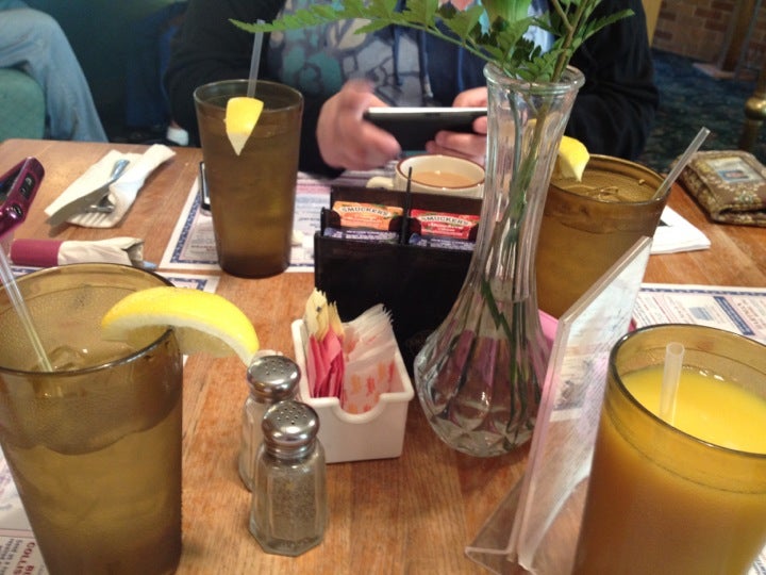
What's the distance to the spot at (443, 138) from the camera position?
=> 94.6 centimeters
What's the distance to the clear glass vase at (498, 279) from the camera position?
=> 62.1 centimeters
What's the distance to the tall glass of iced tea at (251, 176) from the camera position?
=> 79.7 centimeters
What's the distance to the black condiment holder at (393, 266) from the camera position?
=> 68.2 centimeters
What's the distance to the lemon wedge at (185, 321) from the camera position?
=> 51.3 centimeters
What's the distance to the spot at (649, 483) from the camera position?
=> 51.5 centimeters
